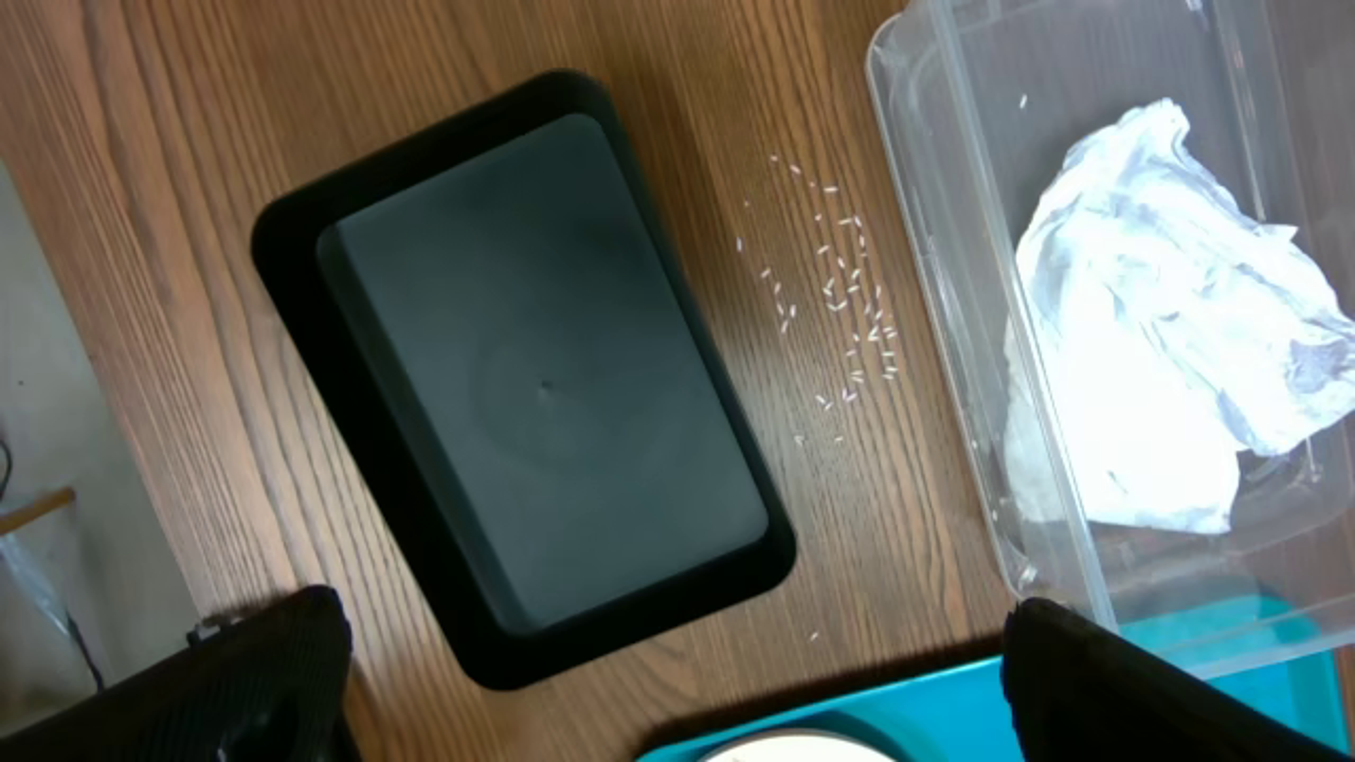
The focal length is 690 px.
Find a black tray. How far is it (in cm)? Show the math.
Location: (468, 265)
Edges: (411, 136), (643, 635)
Span in pixels = √((643 − 411)² + (635 − 136)²) = 550 px
Real span ≈ 28.5 cm
Depth = focal length × real span ÷ span in pixels = 690 × 28.5 ÷ 550 = 35.8 cm
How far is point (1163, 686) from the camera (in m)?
0.07
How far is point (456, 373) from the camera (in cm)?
37.3
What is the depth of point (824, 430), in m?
0.38
